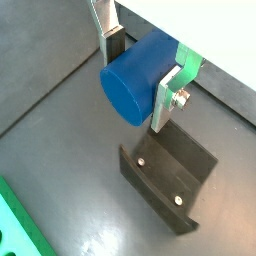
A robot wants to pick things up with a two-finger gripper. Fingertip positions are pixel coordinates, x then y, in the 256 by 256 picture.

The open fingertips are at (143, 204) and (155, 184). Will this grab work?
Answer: Yes

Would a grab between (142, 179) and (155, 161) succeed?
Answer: No

